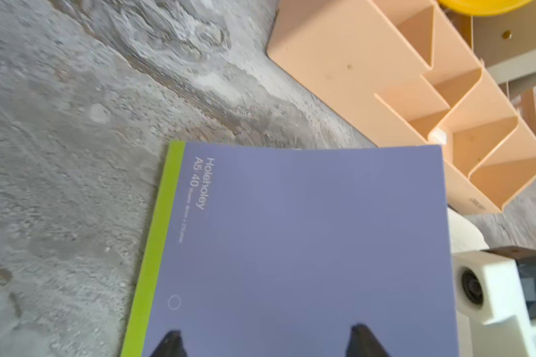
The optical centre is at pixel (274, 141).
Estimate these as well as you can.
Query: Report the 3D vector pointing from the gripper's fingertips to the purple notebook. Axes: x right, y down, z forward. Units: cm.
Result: (2.8, -0.9, 6.8)
